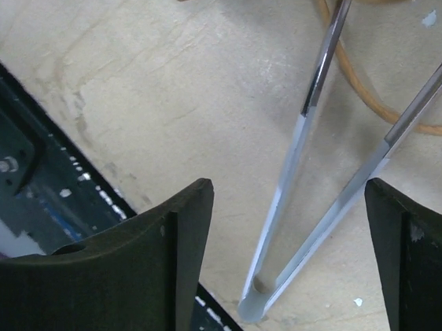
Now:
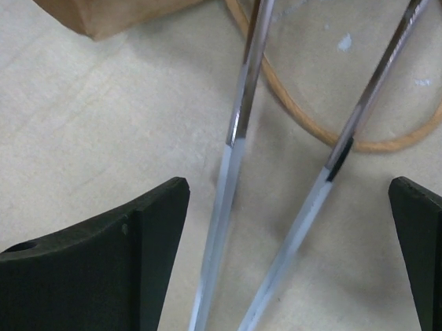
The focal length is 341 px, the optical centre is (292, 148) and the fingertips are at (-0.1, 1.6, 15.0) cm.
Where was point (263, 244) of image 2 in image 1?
[323, 190]
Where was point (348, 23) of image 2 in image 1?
out of view
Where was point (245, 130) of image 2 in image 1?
[316, 101]
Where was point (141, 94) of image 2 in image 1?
[231, 46]
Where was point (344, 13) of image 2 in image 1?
out of view
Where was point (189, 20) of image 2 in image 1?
out of view
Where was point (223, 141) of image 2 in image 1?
[299, 102]
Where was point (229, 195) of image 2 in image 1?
[296, 158]
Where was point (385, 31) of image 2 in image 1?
out of view
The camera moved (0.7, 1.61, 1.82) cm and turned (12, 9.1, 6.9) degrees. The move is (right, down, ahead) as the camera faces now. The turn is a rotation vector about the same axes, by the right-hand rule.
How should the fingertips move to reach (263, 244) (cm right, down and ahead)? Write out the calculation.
In image 1: (323, 190)
Lens distortion: small
Corrected for the turn = (323, 190) rotated by (-12, -9.1, -6.9) degrees = (278, 264)
Parallax in y = 264 - 244 = 20 px
Pixels from centre = 264 - 148 = 116 px
Depth = (focal length · move down - pixels from centre · move ahead) / parallax = (341 · 1.61 - 116 · 1.82) / 20 = (549.01 - 211.12) / 20 = 337.89 / 20 = 16.9 cm
Right of the camera = (x - centre x) · depth / focal length = (263 - 292) · 16.9 / 341 = -1.4 cm
Down from the camera = (y - centre y) · depth / focal length = (244 - 148) · 16.9 / 341 = 4.8 cm
From the fingertips = (right, down, depth) - fingertips = (-1.4, 4.8, 16.9) - (-0.1, 1.6, 15.0) = (-1.3, 3.2, 1.9) cm
Would closing now pinch that exact spot? no
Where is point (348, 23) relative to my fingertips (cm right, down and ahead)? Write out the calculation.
In image 1: out of view, so can't triangulate
Depth ≈ 14.6 cm
Right of the camera = (x - centre x) · depth / focal length = (348 - 292) · 14.6 / 341 = 2.4 cm
Down from the camera = (y - centre y) · depth / focal length = (23 - 148) · 14.6 / 341 = -5.4 cm
From the fingertips = (right, down, depth) - fingertips = (2.4, -5.4, 14.6) - (-0.1, 1.6, 15.0) = (2.5, -7.0, -0.4) cm
Would closing now pinch that exact spot? no
